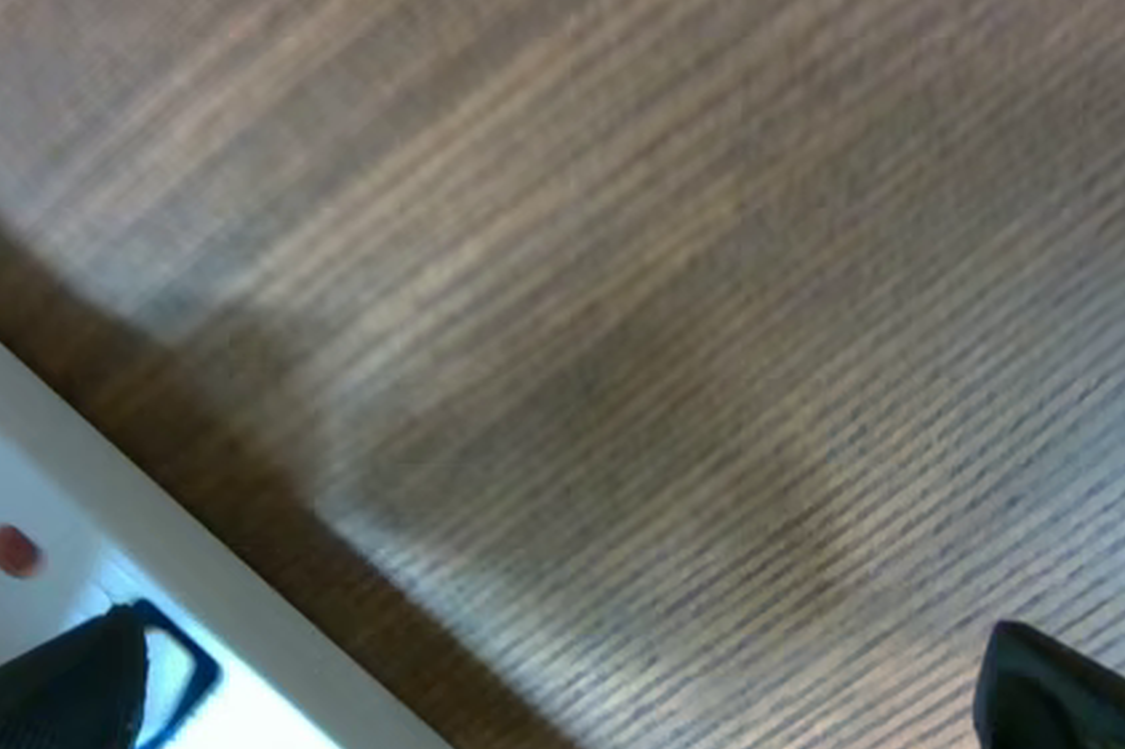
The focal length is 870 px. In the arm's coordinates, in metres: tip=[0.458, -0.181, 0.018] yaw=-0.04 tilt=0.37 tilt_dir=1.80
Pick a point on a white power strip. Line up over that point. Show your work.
White power strip: pixel (299, 745)
Where the gripper would land: (581, 578)
Gap right in the picture ≈ -0.034 m
Gap up in the picture ≈ -0.016 m
Picture right, in the arm's axes = (cos(yaw), sin(yaw)) = (cos(-0.04), sin(-0.04)) = (0.999, -0.040)
Picture up, in the arm's axes = (-sin(yaw), cos(yaw)) = (0.040, 0.999)
Move = gap right * picture right + gap up * picture up = -0.034 * (0.999, -0.040) + (-0.016) * (0.040, 0.999) = (-0.035, -0.015) m
Goal = tip + move = (0.458, -0.181) + (-0.035, -0.015) = (0.423, -0.196) m
Distance to move = sqrt((-0.035)^2 + (-0.015)^2) = 0.038 m
Lined up before the move (within 0.02 m)? 0.038 >= 0.02, so no
